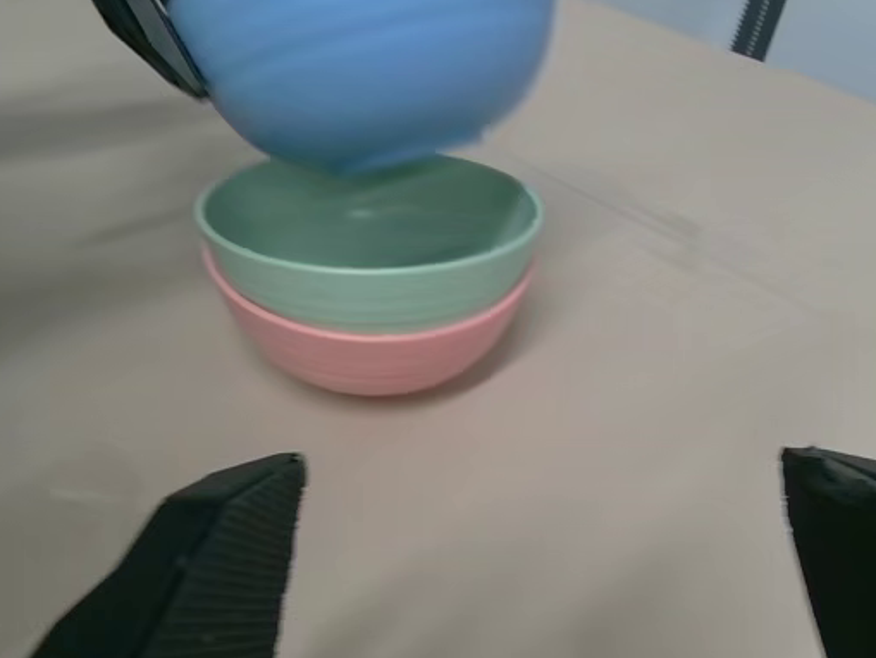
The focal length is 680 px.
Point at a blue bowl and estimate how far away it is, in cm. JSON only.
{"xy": [343, 80], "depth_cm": 21.6}
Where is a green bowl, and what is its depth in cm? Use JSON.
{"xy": [302, 266], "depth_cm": 22.7}
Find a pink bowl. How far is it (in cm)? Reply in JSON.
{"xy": [346, 364], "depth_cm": 25.5}
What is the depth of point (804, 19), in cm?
81.0
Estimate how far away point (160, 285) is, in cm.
33.0
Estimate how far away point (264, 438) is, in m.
0.269
